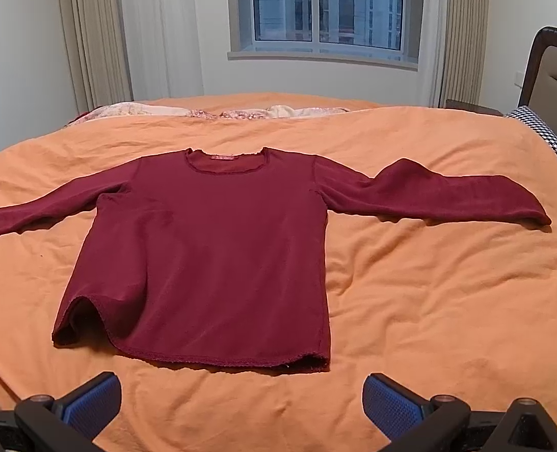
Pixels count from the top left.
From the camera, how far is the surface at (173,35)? 256.7 cm.
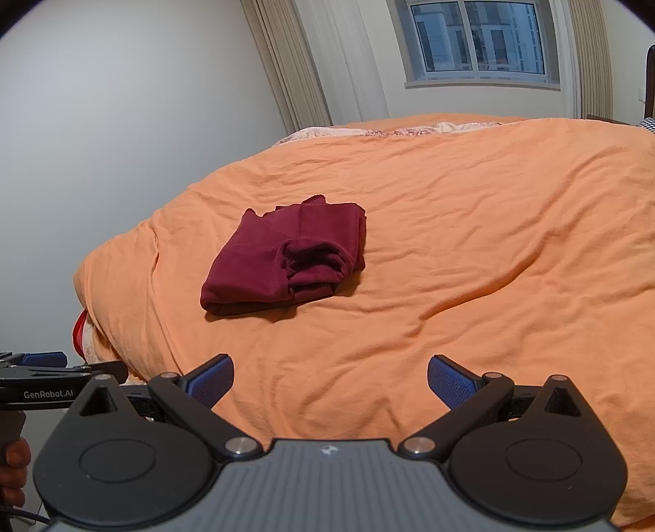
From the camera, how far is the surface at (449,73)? 233.3 cm.
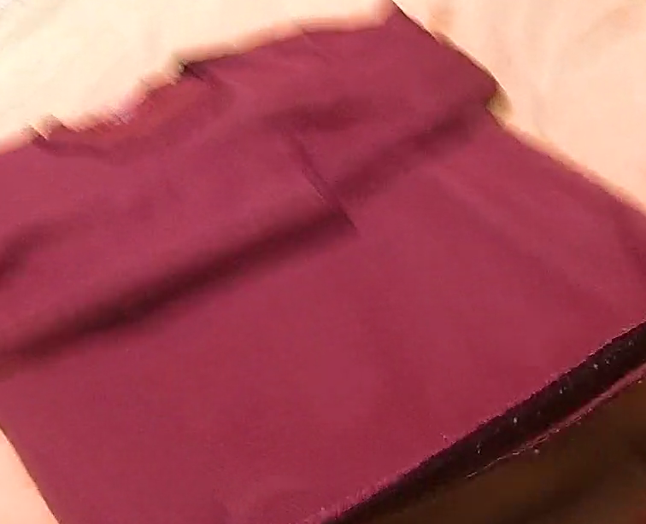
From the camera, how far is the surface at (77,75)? 59.0 cm.
